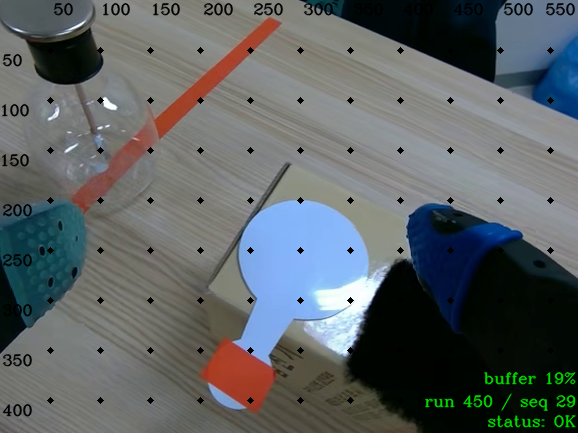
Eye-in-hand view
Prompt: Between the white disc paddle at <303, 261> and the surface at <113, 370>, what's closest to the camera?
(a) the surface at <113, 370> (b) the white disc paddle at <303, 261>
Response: (b)

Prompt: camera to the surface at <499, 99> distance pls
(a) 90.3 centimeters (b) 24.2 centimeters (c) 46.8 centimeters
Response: (c)

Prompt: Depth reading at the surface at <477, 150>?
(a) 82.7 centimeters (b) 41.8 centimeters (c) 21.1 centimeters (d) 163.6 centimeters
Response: (b)

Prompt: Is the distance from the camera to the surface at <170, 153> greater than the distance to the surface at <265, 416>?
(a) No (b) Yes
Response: (b)

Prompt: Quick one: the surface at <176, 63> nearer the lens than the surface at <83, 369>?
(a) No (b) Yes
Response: (a)

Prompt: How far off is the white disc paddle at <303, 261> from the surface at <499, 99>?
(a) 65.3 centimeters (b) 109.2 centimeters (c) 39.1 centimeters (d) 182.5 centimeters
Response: (c)

